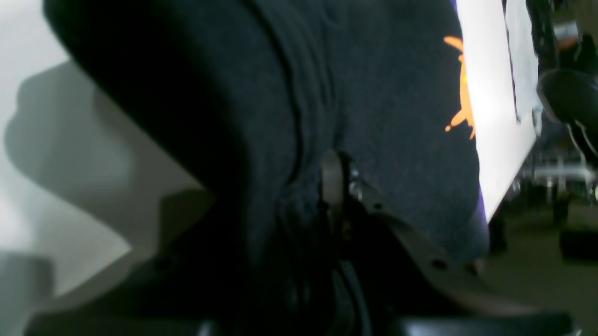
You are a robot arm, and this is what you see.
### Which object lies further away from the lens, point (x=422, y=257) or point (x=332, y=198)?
Point (x=332, y=198)

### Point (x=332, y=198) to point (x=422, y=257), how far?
4.0 cm

